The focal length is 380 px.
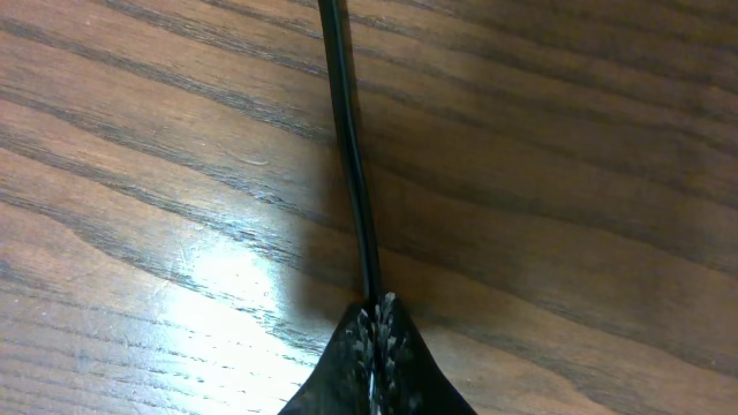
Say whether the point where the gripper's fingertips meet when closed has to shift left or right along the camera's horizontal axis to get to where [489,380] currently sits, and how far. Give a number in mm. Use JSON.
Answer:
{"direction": "right", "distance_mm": 34}

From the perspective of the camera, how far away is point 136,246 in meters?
0.10

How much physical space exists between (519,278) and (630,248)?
1.14 inches

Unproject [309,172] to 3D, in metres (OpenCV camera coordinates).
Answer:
(-0.014, -0.008, 0.092)

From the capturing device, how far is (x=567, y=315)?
0.322ft

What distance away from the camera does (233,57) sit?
87mm

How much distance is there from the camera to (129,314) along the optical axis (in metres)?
0.10

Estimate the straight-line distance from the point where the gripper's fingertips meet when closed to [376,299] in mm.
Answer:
11

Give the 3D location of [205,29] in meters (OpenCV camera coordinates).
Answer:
(-0.037, -0.041, 0.086)

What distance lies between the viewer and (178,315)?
0.10 meters

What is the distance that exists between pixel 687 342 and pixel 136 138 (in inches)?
6.00

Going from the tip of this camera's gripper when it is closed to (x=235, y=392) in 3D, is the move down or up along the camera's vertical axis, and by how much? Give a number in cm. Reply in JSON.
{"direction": "down", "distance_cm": 1.7}

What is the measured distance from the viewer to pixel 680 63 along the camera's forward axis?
0.09m

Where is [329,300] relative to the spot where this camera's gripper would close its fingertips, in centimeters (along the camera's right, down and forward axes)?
(-0.9, -1.0, 0.4)

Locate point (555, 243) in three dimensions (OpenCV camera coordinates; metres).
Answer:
(0.048, 0.010, 0.095)

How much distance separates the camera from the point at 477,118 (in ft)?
0.29

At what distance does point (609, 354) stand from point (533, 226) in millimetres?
43

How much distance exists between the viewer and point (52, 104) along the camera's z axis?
90mm

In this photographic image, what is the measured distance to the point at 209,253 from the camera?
9.6 centimetres

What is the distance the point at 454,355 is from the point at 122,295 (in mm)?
91

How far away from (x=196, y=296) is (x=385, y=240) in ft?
0.17
